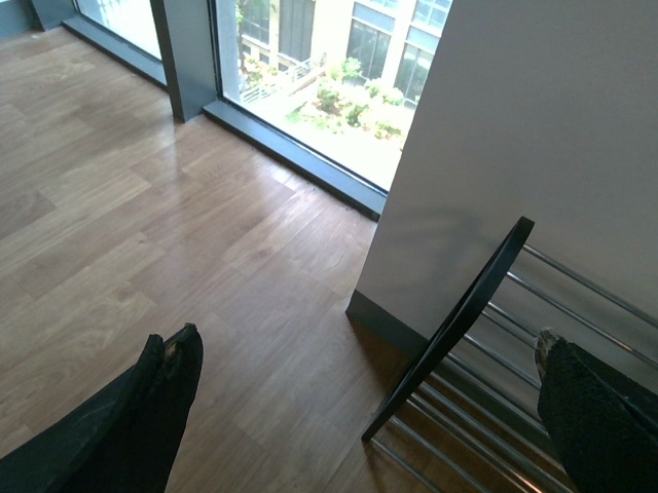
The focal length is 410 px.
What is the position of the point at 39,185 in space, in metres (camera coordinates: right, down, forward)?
(-0.768, -0.178, 1.081)

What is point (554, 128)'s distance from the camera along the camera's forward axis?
436 mm

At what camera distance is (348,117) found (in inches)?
45.95

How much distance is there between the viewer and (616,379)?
81 mm

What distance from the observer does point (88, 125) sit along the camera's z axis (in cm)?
124.7

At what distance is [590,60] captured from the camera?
0.382 m

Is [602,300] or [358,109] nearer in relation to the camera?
[602,300]

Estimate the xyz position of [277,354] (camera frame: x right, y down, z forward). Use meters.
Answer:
(-0.110, 0.220, 0.880)

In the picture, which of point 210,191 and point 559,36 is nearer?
point 559,36

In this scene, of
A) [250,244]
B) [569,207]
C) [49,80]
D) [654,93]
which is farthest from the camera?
[49,80]

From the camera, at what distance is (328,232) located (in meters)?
1.114

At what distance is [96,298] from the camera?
905 mm

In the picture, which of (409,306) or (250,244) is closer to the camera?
(409,306)

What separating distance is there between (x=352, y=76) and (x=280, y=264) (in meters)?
0.528

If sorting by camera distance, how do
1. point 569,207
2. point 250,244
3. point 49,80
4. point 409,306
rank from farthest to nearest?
point 49,80, point 250,244, point 409,306, point 569,207

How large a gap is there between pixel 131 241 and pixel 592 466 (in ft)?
3.531

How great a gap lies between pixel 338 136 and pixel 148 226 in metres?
0.592

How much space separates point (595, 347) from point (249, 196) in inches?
35.15

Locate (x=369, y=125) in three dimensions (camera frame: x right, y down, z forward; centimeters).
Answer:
(11.5, -35.2, 114.0)

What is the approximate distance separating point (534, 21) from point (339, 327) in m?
0.701

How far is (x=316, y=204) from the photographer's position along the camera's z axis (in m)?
1.169

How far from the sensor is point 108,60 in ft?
4.865
